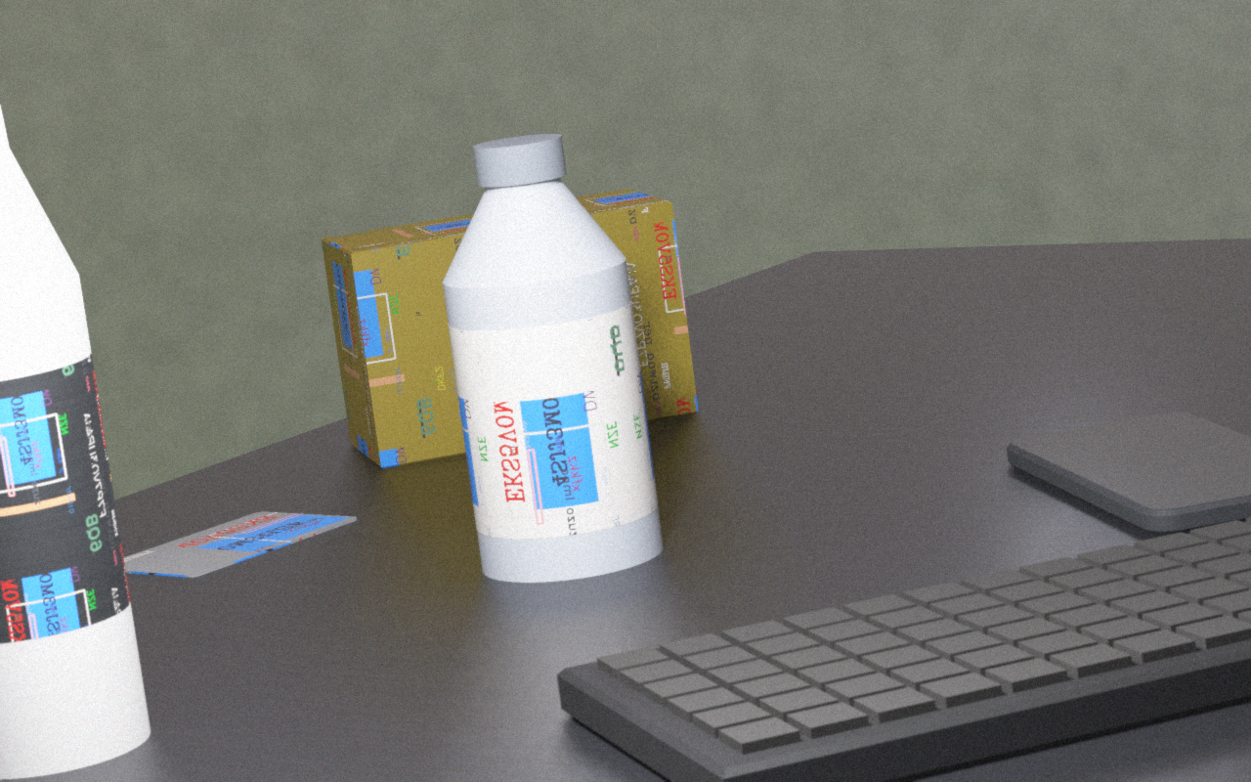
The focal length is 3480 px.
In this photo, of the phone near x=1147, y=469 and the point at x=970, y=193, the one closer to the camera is the phone near x=1147, y=469.
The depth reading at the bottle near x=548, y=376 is 1.15 metres.
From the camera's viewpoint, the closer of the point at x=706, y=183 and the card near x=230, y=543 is the card near x=230, y=543.
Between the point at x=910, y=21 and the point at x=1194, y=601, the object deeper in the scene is the point at x=910, y=21.
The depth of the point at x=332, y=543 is 1.26 metres.
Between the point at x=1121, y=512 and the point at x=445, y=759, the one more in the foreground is the point at x=445, y=759.
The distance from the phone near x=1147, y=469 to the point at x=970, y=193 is 3.14 metres.
